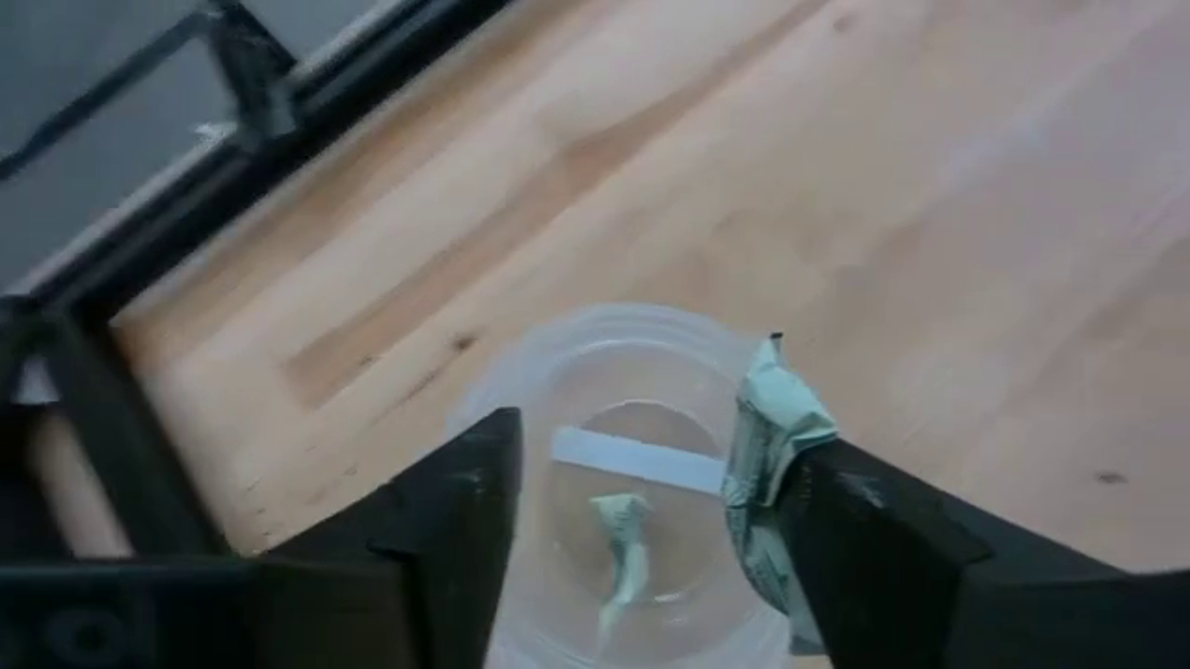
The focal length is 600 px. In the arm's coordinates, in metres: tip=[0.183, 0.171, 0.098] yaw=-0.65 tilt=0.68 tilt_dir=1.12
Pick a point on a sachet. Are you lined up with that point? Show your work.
Sachet: at (768, 465)
Where the gripper would land if lowered vertically: (677, 488)
Offset right in the picture ≈ 0.019 m
Offset up in the picture ≈ -0.004 m
Picture right, in the arm's axes = (cos(yaw), sin(yaw)) = (cos(-0.65), sin(-0.65)) = (0.796, -0.605)
Picture up, in the arm's axes = (-sin(yaw), cos(yaw)) = (0.605, 0.796)
Move = offset right × picture right + offset up × picture up = 0.019 × (0.796, -0.605) + (-0.004) × (0.605, 0.796) = (0.013, -0.015) m
Target = tip + move = (0.183, 0.171) + (0.013, -0.015) = (0.196, 0.156) m
Distance to move = √(0.013² + (-0.015)²) = 0.01985 m
Lined up (within 0.02 m)? 0.01985 < 0.02, so yes
